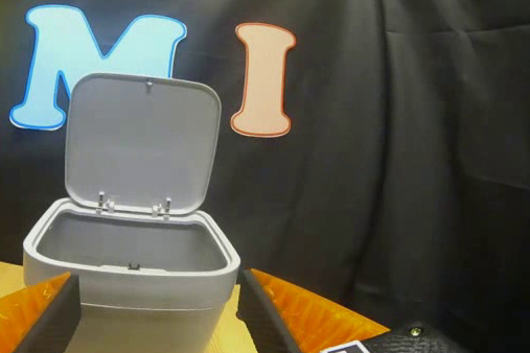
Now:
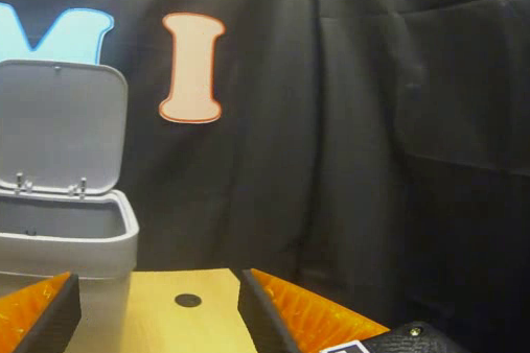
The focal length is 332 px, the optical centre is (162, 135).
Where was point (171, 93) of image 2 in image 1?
[243, 106]
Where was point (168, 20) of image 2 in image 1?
[241, 30]
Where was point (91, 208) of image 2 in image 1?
[174, 229]
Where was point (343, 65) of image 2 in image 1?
[408, 81]
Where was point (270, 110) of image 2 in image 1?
[338, 125]
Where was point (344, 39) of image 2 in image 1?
[410, 54]
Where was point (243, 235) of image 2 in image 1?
[301, 250]
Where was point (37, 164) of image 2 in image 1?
[121, 183]
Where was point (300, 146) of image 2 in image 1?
[364, 162]
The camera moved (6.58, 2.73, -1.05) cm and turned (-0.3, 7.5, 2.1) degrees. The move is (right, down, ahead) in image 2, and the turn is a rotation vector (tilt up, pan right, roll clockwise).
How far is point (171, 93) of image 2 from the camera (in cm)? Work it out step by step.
Match in image 1: (243, 106)
Lens distortion: too large to triangulate
Depth by eye ≈ 76.4 cm
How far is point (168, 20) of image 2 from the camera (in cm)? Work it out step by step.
Match in image 1: (241, 30)
Lens distortion: too large to triangulate
Depth by eye ≈ 75.6 cm
